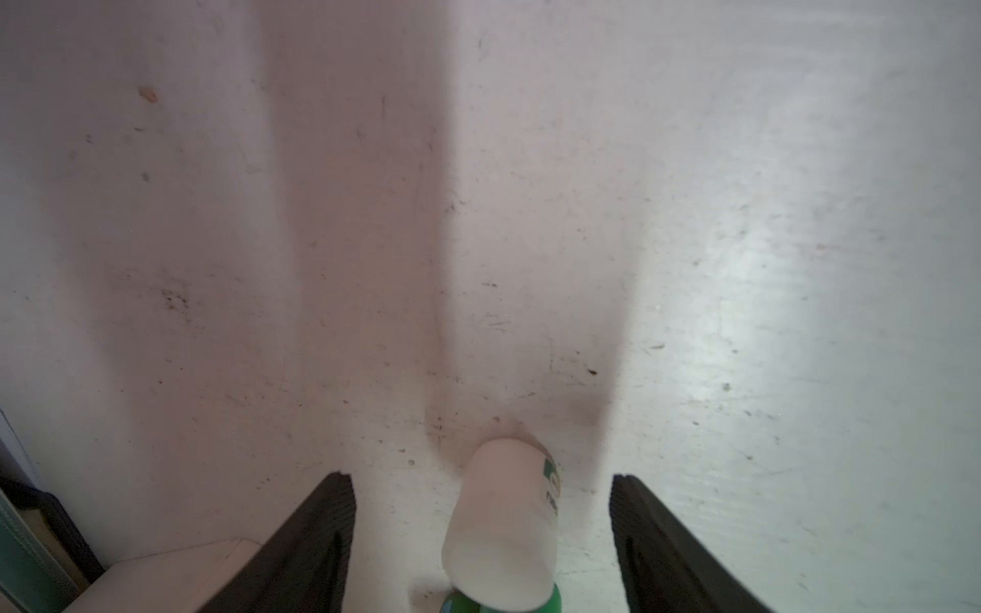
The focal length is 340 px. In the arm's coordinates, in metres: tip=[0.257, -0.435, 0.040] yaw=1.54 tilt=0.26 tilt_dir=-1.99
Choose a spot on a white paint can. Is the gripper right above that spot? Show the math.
White paint can: at (502, 531)
Where the gripper would land: (494, 487)
Error right in the image ≈ 0.004 m
Error up in the image ≈ -0.005 m
Image right, in the arm's axes = (cos(yaw), sin(yaw)) = (cos(1.54), sin(1.54)) = (0.031, 1.000)
Image up, in the arm's axes = (-sin(yaw), cos(yaw)) = (-1.000, 0.031)
Move = error right · image right + error up · image up = 0.004 · (0.031, 1.000) + (-0.005) · (-1.000, 0.031) = (0.005, 0.004) m
Target = tip + move = (0.257, -0.435) + (0.005, 0.004) = (0.262, -0.431) m
Distance to move = √(0.005² + 0.004²) = 0.006 m
Lined up (within 0.02 m)? 0.006 < 0.02, so yes
